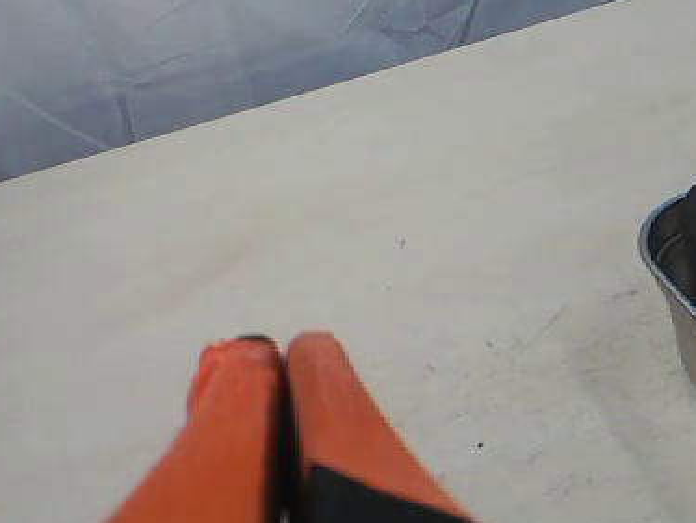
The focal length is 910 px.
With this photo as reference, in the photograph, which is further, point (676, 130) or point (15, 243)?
point (15, 243)

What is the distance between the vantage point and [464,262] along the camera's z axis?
1.544ft

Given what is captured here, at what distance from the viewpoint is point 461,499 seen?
1.165 ft

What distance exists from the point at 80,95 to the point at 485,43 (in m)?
0.33

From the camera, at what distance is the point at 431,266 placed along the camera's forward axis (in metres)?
0.47

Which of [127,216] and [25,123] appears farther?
[25,123]

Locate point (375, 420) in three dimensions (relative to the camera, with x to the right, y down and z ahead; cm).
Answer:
(0.3, 1.6, 9.6)

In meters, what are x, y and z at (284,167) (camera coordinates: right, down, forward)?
(-0.041, -0.061, 0.596)

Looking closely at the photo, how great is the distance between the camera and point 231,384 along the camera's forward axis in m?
0.10

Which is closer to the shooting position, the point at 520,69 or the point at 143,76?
the point at 520,69

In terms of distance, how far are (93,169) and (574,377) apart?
1.327ft

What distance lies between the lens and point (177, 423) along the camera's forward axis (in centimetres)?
42.1

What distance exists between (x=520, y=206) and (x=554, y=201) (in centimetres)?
1.7

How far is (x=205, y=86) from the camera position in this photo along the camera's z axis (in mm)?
741

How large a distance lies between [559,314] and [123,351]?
21.7 cm

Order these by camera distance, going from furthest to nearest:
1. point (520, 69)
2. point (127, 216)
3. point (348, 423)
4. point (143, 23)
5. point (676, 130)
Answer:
point (143, 23), point (520, 69), point (127, 216), point (676, 130), point (348, 423)

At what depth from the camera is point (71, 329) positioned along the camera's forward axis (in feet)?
1.65

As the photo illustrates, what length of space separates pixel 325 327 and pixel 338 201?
116 mm

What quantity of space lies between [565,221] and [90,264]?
27.9cm

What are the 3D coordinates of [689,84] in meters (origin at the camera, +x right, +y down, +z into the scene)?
(0.206, -0.108, 0.568)

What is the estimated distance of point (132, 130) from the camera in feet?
2.48

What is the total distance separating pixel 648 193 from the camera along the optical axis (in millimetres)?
485

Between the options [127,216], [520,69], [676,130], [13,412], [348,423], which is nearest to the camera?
[348,423]
